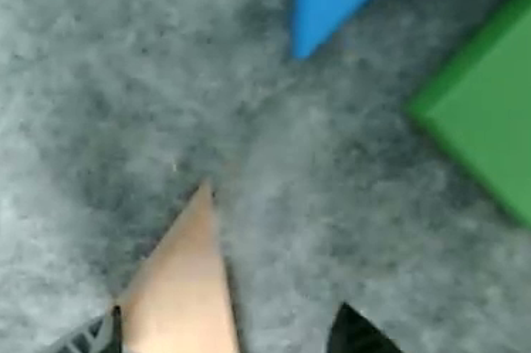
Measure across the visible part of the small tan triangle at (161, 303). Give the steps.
Physical size: about 2.1 cm
Edge pixels: (121, 310), (229, 292)
Apparent size = sqrt((229 - 121)^2 + (310 - 292)^2) = 109 px
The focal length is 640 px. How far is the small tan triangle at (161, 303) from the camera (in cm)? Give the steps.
Depth = focal length * physical size / apparent size = 640 * 2.1 / 109 = 12.3 cm
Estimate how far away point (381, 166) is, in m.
0.116
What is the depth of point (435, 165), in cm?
11.6
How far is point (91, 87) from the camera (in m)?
0.108
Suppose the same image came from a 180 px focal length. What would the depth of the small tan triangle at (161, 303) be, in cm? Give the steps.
Depth = focal length * physical size / apparent size = 180 * 2.1 / 109 = 3.5 cm
